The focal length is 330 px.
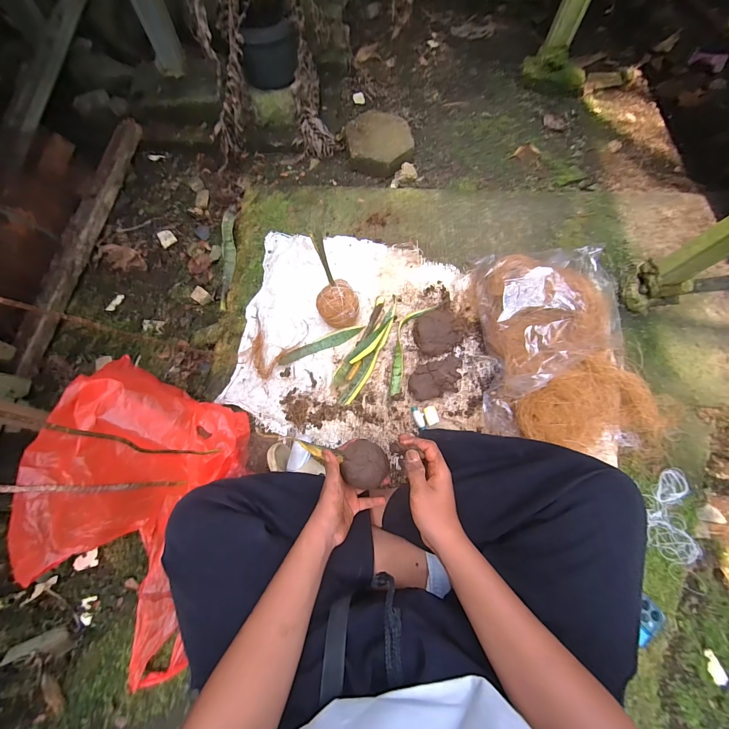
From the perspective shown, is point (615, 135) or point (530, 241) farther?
point (615, 135)

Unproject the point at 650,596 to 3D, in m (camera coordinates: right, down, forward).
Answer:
(0.537, 0.437, 0.628)

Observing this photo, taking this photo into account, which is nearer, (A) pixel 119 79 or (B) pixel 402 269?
(B) pixel 402 269

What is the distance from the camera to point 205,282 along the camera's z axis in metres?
0.864

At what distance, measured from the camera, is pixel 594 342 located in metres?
0.711

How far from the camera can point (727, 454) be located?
2.396 feet

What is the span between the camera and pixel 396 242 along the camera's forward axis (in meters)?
0.890

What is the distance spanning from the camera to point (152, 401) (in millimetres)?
569

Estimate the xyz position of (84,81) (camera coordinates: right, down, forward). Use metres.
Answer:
(-0.881, -0.891, 1.053)

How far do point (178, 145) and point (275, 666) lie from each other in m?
1.325

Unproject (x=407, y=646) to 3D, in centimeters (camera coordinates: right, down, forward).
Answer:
(4.7, 30.8, 36.5)

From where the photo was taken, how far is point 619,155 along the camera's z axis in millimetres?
1023

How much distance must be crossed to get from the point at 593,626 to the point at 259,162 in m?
1.288

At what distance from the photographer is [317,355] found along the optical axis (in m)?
0.773

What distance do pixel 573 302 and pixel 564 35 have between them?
95.3cm

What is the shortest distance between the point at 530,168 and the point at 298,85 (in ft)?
2.375

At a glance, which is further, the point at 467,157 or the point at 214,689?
the point at 467,157

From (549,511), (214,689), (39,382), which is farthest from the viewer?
(39,382)

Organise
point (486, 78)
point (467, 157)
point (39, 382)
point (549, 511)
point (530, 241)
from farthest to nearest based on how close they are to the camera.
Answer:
point (486, 78) → point (467, 157) → point (530, 241) → point (39, 382) → point (549, 511)

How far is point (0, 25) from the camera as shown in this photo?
120.3cm

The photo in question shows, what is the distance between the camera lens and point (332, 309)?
2.416 feet

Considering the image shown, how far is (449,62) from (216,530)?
62.62 inches

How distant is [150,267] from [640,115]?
1.575 metres
